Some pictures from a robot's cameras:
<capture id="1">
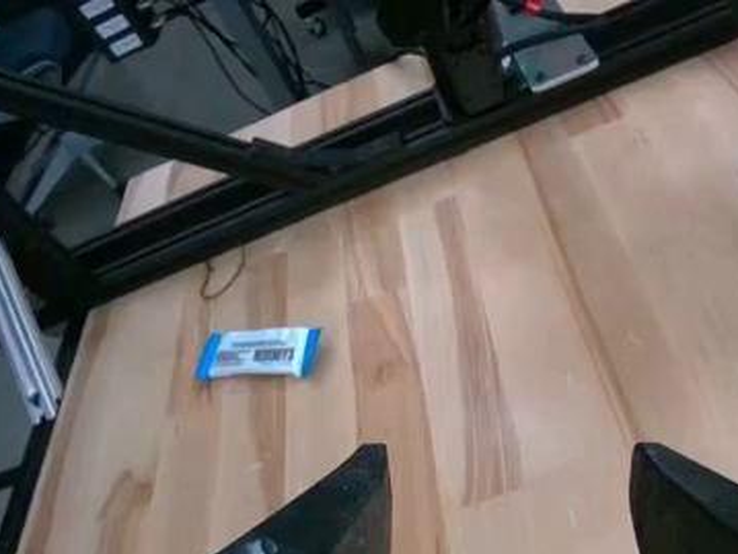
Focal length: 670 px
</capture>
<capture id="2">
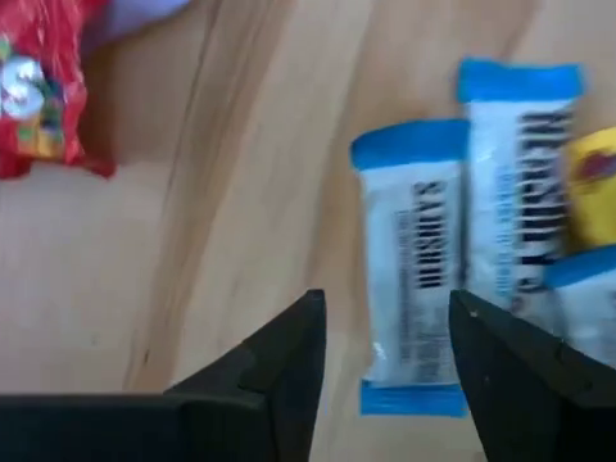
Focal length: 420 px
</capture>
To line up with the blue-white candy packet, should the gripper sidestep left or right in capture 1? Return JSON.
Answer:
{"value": "left"}
